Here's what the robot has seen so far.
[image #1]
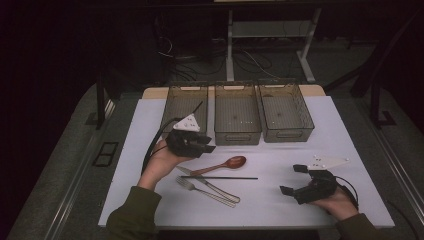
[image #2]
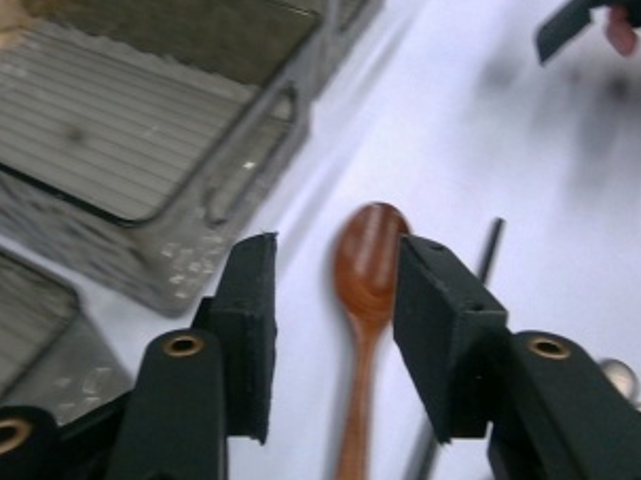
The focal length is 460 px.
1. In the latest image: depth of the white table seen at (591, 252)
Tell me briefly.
0.258 m from the camera.
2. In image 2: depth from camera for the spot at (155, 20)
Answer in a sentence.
It's roughly 0.284 m from the lens.
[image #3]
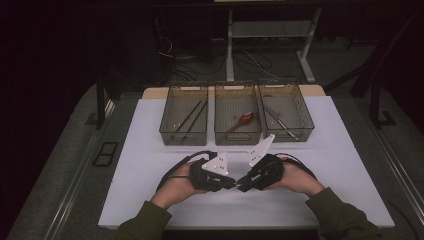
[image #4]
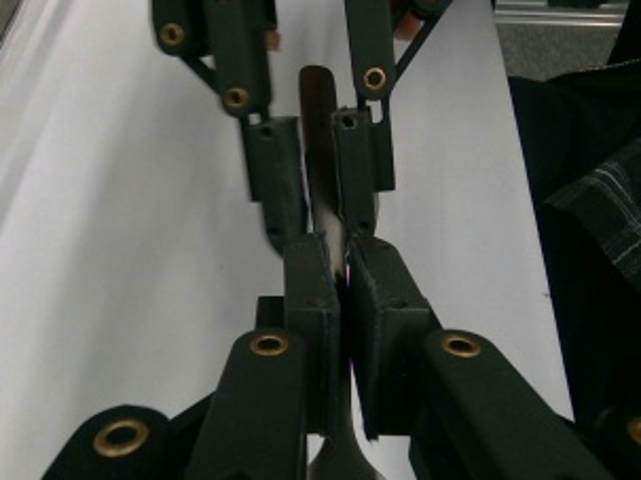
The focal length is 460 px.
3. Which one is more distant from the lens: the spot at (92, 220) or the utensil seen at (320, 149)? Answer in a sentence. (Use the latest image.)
It's the spot at (92, 220).
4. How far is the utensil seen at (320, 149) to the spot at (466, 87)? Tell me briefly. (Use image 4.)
Approximately 0.141 m.
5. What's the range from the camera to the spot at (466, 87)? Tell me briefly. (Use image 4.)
Somewhere near 0.236 m.
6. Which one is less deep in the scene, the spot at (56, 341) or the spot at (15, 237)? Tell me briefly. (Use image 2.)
The spot at (56, 341).
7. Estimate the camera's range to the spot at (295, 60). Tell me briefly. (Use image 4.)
About 0.243 m.
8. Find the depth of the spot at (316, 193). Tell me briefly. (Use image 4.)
Around 0.128 m.
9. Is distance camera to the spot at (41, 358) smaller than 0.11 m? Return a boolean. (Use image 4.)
false
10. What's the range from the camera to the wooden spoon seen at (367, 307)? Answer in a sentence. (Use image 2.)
The wooden spoon seen at (367, 307) sits about 0.214 m away.
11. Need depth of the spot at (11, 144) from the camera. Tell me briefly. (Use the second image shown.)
About 0.269 m.
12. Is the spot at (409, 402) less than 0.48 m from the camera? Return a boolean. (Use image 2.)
true
